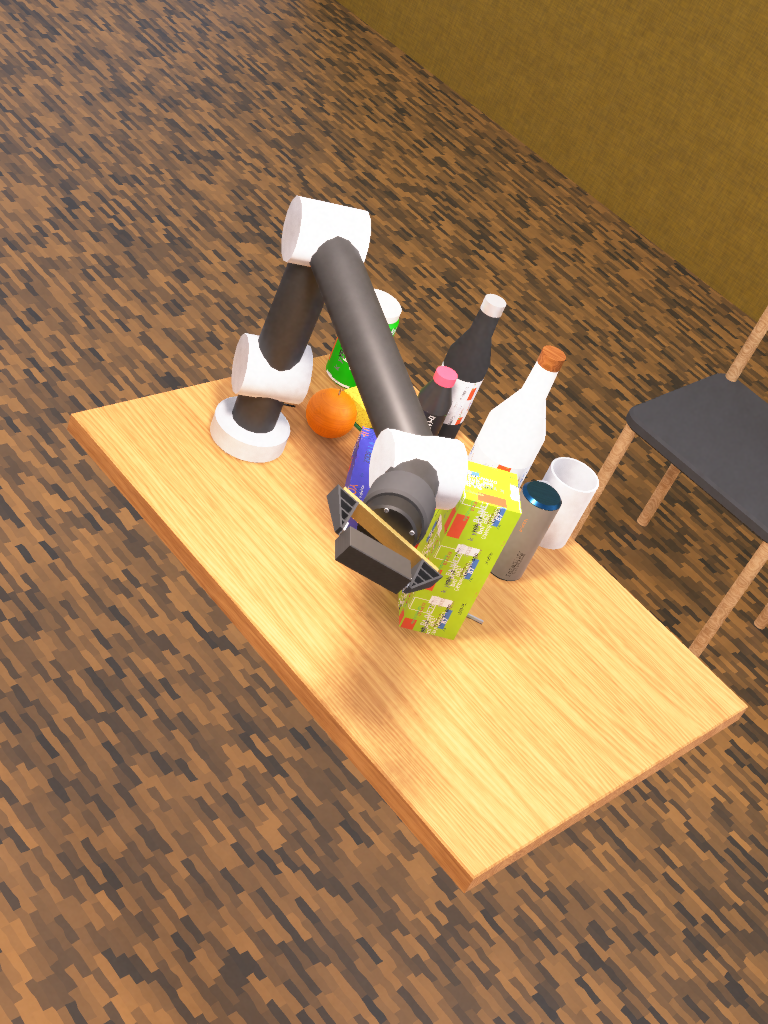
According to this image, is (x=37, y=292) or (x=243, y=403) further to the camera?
(x=37, y=292)

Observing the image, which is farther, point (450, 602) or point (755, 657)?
point (755, 657)

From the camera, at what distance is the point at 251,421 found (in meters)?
1.81

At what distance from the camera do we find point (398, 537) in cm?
140.0

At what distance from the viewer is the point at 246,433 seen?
71.51 inches

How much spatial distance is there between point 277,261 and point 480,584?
93.33 inches

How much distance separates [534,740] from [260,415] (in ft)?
1.75

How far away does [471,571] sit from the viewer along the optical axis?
1639 mm

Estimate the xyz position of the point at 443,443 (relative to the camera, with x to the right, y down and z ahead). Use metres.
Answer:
(0.063, -0.073, 1.513)

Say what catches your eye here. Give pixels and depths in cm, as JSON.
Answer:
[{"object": "bottle", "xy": [471, 362], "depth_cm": 191.3}, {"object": "block", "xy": [373, 560], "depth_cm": 134.4}]

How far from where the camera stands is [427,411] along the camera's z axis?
6.253ft

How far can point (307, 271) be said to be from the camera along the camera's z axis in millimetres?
1653

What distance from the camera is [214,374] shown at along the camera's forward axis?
3.38 m

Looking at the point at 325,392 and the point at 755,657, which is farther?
the point at 755,657

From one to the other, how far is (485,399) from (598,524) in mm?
479

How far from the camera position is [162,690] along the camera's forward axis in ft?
8.55

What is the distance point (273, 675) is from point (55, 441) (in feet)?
2.39

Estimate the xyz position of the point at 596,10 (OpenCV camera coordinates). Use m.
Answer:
(0.698, -1.648, 4.674)
